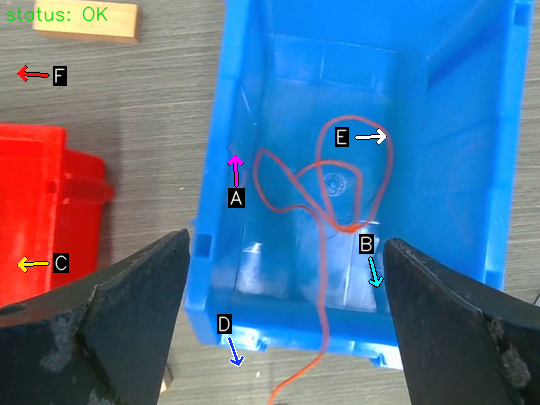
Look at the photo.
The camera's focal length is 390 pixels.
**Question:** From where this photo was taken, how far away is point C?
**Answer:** I'd say 0.301 meters.

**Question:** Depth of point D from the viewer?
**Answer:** Roughly 0.294 meters.

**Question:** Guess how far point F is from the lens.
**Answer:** Maybe 0.307 meters.

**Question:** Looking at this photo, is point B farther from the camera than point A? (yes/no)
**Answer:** yes

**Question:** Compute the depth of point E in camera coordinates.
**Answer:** Depth: 0.291 meters.

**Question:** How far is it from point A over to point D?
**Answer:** ~0.169 meters

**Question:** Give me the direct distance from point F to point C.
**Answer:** Around 0.147 meters.

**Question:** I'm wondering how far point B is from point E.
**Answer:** About 0.115 meters.

